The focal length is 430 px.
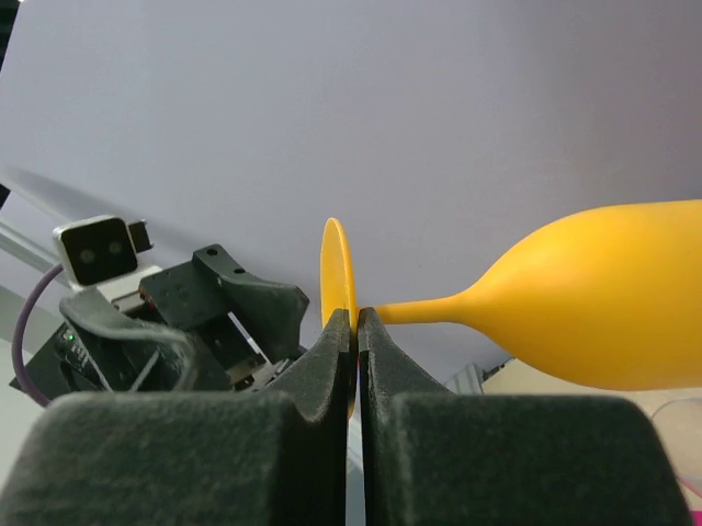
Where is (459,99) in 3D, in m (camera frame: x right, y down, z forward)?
(0.137, -0.231, 0.582)

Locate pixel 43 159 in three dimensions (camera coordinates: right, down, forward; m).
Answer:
(-0.532, -0.185, 0.718)

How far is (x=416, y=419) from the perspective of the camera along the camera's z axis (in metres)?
0.034

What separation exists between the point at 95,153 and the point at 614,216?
2.538 feet

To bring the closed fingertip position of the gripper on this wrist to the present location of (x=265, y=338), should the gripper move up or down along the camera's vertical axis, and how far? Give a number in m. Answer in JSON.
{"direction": "down", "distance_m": 0.028}

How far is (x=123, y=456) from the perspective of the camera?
0.032m

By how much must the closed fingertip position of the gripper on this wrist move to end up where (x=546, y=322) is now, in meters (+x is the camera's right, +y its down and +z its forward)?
(0.068, 0.003, 0.003)

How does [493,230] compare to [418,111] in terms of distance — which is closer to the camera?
[418,111]

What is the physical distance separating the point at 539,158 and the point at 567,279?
0.525m

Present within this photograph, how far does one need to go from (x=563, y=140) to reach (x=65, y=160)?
78.8 centimetres

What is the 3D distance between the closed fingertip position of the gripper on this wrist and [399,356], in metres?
0.052

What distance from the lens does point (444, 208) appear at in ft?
2.179

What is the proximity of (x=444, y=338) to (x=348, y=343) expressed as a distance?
28.48 inches

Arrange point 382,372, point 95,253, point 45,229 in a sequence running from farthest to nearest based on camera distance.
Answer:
point 45,229
point 95,253
point 382,372

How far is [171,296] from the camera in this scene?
28.2cm

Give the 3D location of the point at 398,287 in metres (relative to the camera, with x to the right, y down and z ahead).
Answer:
(0.070, 0.033, 0.751)

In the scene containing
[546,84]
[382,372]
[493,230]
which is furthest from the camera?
[493,230]

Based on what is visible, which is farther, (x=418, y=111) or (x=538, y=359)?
(x=418, y=111)

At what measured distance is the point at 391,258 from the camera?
724mm

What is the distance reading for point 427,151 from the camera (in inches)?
24.49

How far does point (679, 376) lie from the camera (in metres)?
0.143

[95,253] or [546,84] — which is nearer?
[95,253]

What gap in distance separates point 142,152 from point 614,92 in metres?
0.702

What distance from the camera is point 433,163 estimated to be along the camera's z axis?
629 mm

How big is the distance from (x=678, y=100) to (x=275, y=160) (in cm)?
56.3

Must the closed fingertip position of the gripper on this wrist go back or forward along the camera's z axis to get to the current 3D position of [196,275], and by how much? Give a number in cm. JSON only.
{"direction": "forward", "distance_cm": 15.1}

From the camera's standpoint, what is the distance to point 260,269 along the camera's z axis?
2.553 ft
